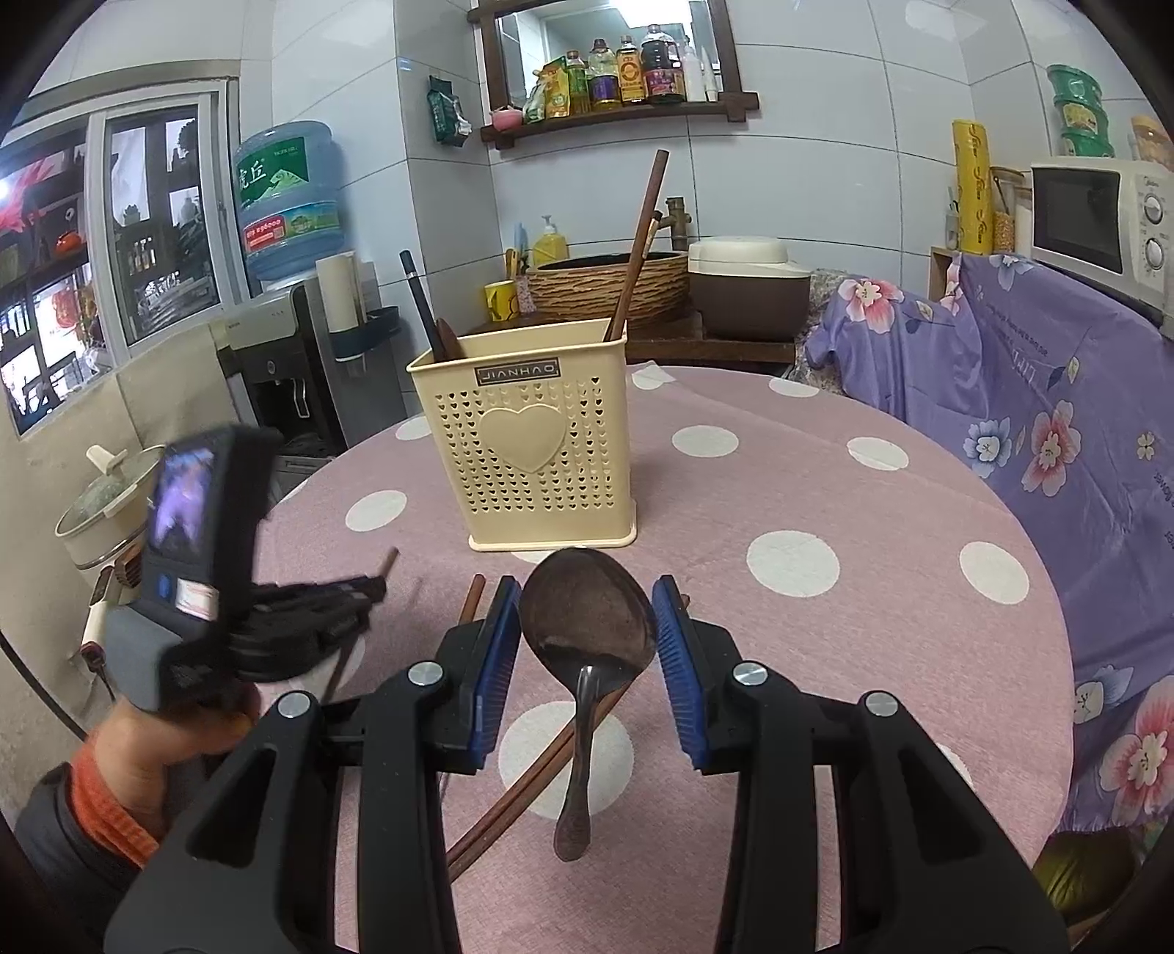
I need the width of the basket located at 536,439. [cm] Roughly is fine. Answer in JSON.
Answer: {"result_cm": 13}
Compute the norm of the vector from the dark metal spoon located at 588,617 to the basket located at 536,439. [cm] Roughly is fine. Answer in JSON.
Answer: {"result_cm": 20}
